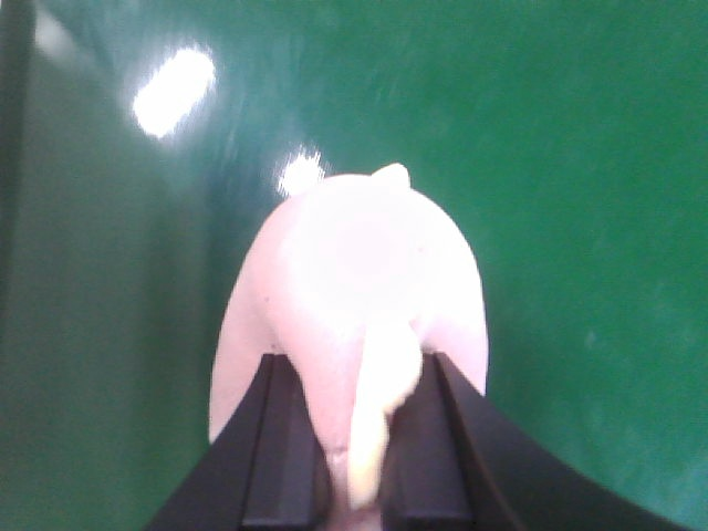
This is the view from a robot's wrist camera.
how far away is pixel <269, 235> from the camera in this shot

~117 mm

Where in the image do you see a pink plush toy, and how far from the camera (in millimeters)?

<354, 266>, 106 mm

